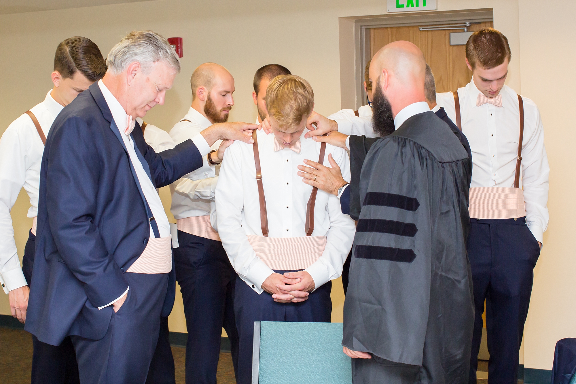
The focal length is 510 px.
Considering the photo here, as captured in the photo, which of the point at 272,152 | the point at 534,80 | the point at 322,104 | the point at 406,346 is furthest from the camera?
the point at 322,104

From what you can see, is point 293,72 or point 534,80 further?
point 293,72

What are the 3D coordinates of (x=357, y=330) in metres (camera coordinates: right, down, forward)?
(0.23, 0.46, 1.67)

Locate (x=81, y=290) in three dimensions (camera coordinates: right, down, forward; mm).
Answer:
(-717, 342, 1763)

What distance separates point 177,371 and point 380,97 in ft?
9.12

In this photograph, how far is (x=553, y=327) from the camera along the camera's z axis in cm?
340

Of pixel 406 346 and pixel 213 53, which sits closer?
pixel 406 346

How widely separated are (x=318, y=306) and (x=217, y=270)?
2.66 feet

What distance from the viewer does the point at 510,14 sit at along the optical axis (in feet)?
11.2

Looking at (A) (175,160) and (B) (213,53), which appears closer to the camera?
(A) (175,160)

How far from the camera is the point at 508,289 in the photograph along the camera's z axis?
2619 mm

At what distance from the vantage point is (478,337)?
104 inches

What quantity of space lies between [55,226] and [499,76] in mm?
2199

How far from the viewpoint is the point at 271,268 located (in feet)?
7.43

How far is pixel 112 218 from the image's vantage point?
1.79 meters

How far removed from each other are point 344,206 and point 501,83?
1.13m

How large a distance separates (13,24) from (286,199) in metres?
3.50

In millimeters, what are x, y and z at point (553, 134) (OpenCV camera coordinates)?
(1706, -372, 3258)

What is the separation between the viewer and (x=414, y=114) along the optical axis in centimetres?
187

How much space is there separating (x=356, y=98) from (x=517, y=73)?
4.03ft

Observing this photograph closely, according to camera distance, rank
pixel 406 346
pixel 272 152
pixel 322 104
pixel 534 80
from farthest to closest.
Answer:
pixel 322 104, pixel 534 80, pixel 272 152, pixel 406 346

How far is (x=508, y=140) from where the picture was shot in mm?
2672

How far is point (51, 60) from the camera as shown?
432cm
